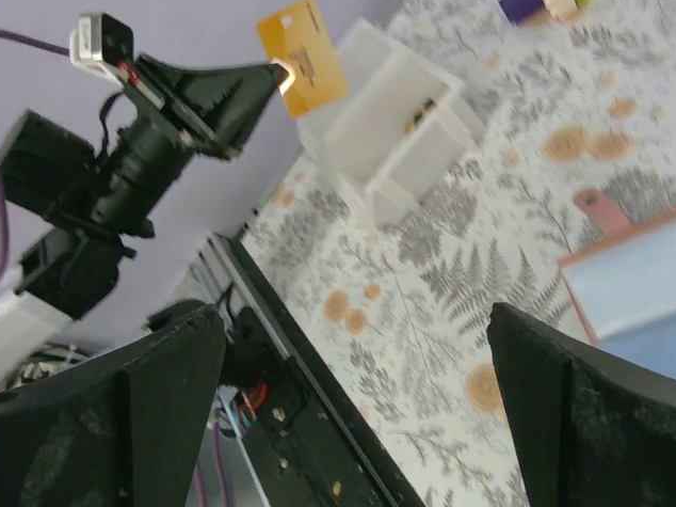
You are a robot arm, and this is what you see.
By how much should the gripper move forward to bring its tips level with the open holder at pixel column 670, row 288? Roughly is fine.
Approx. 0.11 meters
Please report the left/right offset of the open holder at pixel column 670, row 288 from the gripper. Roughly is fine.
Right: 0.22 meters
